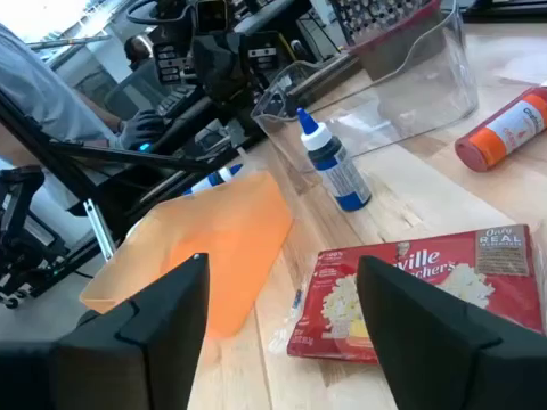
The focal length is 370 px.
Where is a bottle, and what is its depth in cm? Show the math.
Position in the image: (529, 114)
Edge pixels: (515, 99), (539, 132)
Size in the image = sqrt((539 - 515)^2 + (132 - 99)^2) = 41 px
Actual size ≈ 3.4 cm
Depth = focal length * actual size / size in the image = 370 * 3.4 / 41 = 30.7 cm
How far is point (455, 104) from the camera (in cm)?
40.8
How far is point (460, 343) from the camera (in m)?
0.061
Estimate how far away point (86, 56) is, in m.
4.249
